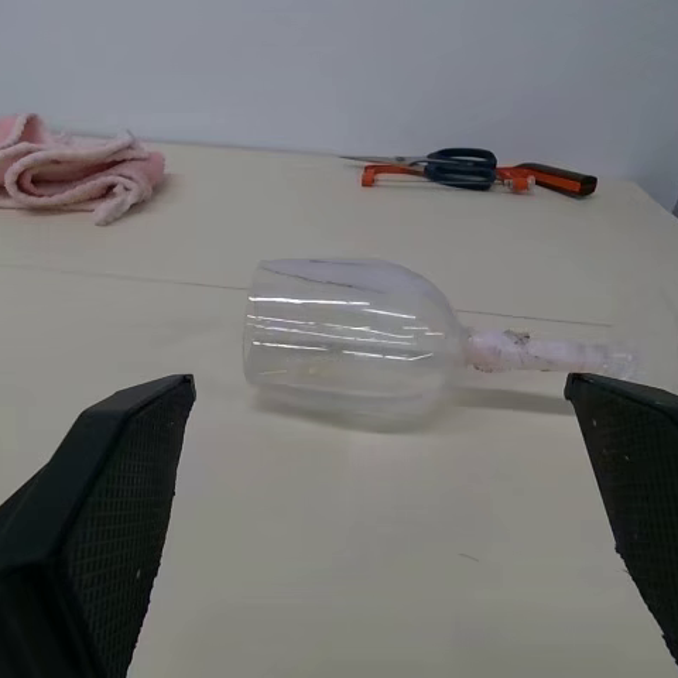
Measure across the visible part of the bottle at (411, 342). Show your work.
True span ≈ 18.5 cm
Edge pixels: (244, 323), (637, 369)
Span in the image = √((637 − 244)² + (369 − 323)²) = 396 px
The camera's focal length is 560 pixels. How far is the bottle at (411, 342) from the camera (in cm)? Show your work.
Depth = focal length × true span / span in the image = 560 × 18.5 / 396 = 26.2 cm
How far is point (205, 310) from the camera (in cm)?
35.3
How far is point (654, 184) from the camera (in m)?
0.71
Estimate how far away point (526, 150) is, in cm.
69.5
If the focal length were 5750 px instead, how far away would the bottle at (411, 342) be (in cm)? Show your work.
Depth = focal length × true span / span in the image = 5750 × 18.5 / 396 = 268.6 cm
